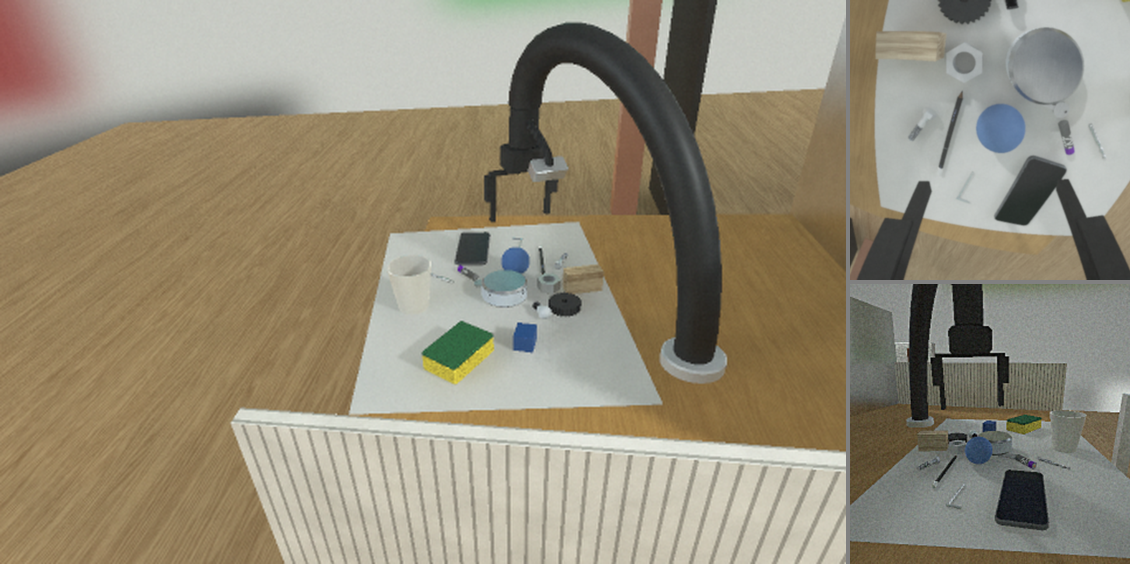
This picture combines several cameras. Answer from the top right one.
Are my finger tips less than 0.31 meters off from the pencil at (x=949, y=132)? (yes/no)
yes
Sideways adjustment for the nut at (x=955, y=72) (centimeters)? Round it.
Lining my fingers up with the nut at (x=955, y=72) takes a sideways move of 4 centimeters to the left.
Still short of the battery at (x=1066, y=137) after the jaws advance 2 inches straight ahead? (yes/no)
yes
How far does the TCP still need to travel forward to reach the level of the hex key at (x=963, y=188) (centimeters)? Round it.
The forward distance from the fingertips along the tool axis to the hex key at (x=963, y=188) is 12 centimeters.
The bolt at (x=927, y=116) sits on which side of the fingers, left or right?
The bolt at (x=927, y=116) is positioned to the gripper's left.
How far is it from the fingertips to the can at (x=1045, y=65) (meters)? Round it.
Measured at the fingertips, my distance to the can at (x=1045, y=65) is 0.13 meters.
